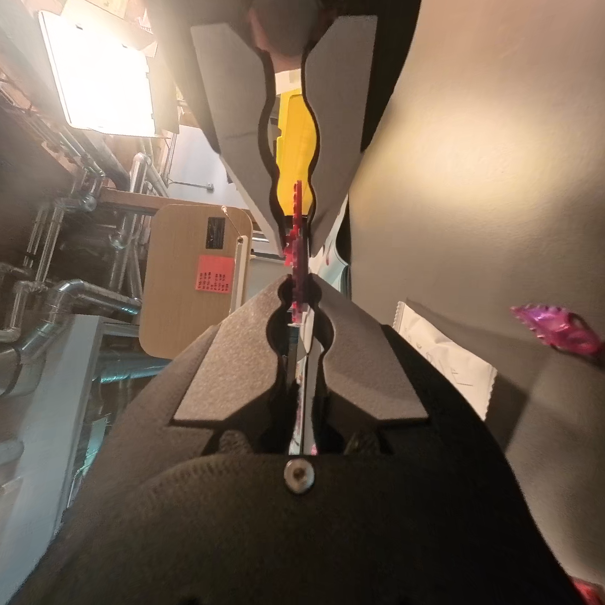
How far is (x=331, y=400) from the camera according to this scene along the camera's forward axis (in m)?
0.070

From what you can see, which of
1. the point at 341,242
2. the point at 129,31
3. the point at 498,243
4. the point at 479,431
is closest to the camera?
the point at 479,431

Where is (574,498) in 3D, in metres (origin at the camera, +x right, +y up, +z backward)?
(0.087, -0.063, -0.082)

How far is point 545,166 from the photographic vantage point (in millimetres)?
102

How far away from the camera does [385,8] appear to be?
8.6 cm

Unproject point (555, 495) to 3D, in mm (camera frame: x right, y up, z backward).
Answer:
(86, -66, -87)

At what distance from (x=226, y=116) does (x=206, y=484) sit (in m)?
0.128

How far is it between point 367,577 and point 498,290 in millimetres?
121

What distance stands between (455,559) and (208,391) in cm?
6.1

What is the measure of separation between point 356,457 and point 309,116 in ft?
1.305

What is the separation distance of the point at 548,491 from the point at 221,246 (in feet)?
1.841

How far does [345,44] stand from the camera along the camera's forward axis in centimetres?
9.2

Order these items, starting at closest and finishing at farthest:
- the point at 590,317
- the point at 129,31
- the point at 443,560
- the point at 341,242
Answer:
the point at 443,560 < the point at 590,317 < the point at 341,242 < the point at 129,31

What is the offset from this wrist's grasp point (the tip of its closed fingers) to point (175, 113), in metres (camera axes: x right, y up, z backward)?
(-0.419, 0.608, -0.686)

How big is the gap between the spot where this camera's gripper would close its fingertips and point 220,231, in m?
0.459

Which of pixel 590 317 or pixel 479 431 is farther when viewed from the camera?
pixel 590 317

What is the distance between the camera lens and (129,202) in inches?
111.64

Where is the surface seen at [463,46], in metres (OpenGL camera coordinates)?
(0.099, 0.158, -0.157)

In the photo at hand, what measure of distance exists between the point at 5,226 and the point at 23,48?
139.9 cm

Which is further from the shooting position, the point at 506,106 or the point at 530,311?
the point at 506,106

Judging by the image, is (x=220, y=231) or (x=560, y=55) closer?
(x=560, y=55)

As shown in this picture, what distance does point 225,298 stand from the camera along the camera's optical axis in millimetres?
543

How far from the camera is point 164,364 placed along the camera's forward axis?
15.783 ft

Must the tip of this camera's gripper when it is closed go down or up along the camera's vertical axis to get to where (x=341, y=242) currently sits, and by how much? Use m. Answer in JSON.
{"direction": "up", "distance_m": 0.074}

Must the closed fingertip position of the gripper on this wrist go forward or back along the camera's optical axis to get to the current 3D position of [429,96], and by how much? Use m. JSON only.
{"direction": "forward", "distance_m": 0.037}

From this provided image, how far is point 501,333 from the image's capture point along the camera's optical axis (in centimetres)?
11.3

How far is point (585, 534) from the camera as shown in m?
0.078
